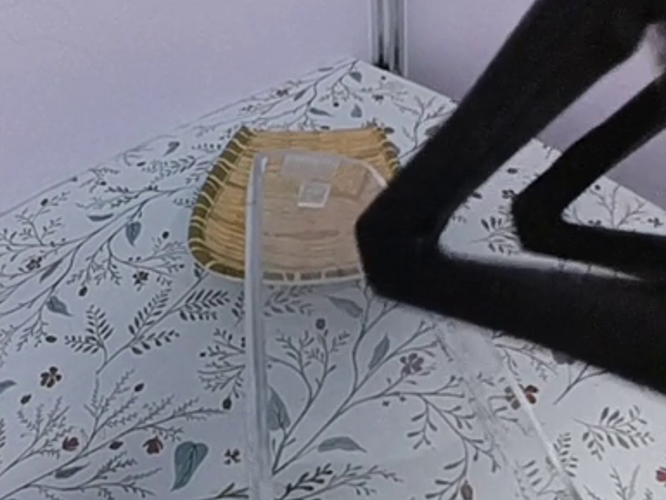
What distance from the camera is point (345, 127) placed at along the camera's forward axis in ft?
1.953

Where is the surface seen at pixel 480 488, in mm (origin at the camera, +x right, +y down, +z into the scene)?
(84, 130, 302)

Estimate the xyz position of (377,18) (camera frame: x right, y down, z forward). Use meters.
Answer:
(0.062, -0.295, 0.715)

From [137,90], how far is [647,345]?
0.571 m

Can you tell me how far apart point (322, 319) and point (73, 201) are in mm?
283

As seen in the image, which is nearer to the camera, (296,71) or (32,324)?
(32,324)

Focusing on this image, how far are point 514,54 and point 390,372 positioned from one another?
0.305m

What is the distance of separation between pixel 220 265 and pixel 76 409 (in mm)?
137

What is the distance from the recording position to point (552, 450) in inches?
12.50

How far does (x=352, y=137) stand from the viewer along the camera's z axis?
1.738 ft

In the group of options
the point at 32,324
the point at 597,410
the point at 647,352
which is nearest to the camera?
the point at 647,352

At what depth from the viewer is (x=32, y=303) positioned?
0.420m

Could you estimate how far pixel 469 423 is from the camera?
335 millimetres

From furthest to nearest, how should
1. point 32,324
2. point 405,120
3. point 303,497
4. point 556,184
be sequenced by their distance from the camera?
point 405,120 → point 32,324 → point 303,497 → point 556,184

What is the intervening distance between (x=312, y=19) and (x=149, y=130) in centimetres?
23.3

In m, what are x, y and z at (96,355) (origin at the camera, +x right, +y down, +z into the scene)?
(-0.163, 0.072, 0.380)

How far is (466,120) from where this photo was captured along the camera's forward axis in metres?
0.088

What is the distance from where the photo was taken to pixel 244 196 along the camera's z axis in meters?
0.481

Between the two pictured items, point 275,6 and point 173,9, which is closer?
point 173,9

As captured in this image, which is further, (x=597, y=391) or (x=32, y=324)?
(x=32, y=324)

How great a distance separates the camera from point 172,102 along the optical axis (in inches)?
23.37

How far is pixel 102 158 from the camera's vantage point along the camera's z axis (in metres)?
0.568

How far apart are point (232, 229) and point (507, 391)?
23.6cm
